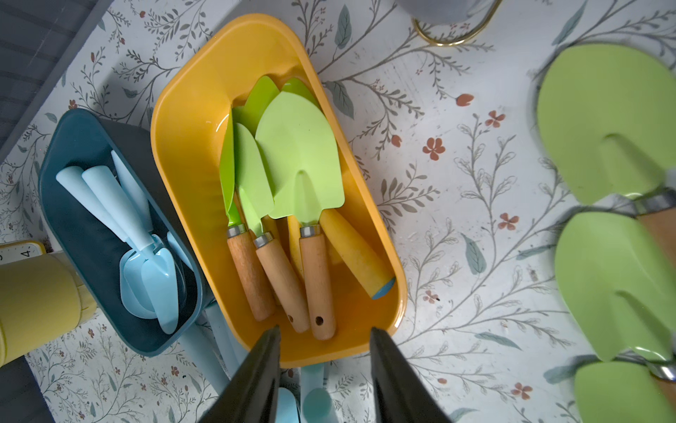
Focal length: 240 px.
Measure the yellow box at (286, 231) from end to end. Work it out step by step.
True span ≈ 24.4 cm
Edges: (204, 46), (342, 357)
Span in pixels = √((342 - 204)² + (357 - 46)²) = 340 px
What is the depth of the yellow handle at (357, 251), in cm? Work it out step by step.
True span ≈ 7.7 cm
Edges: (326, 209), (387, 291)
Span in pixels = √((387 - 326)² + (291 - 209)²) = 102 px
Depth = focal length × true span / span in pixels = 240 × 7.7 / 102 = 18.1 cm
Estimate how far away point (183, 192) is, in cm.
21.3
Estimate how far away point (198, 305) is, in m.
0.222
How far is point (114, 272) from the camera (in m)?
0.297
